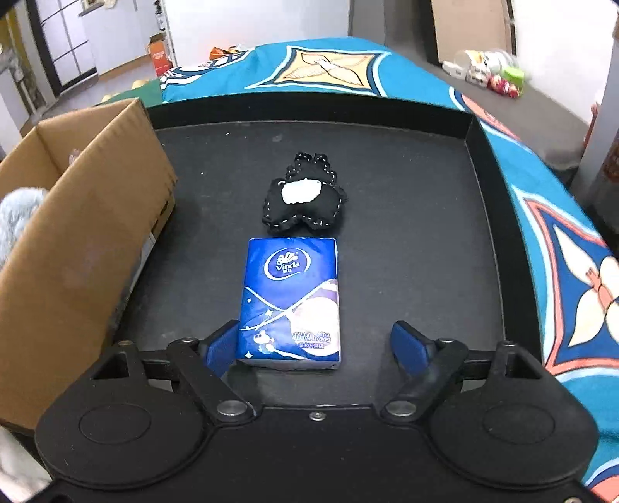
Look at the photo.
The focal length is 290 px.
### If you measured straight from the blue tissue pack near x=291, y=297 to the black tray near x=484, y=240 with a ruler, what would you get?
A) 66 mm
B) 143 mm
B) 143 mm

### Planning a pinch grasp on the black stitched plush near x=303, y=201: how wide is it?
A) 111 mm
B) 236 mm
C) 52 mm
C) 52 mm

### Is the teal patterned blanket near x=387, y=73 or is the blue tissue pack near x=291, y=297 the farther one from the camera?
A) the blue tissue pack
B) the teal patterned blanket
B) the teal patterned blanket

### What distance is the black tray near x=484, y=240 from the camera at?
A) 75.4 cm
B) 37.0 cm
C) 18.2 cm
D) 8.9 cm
C) 18.2 cm

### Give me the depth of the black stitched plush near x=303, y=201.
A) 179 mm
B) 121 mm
A) 179 mm

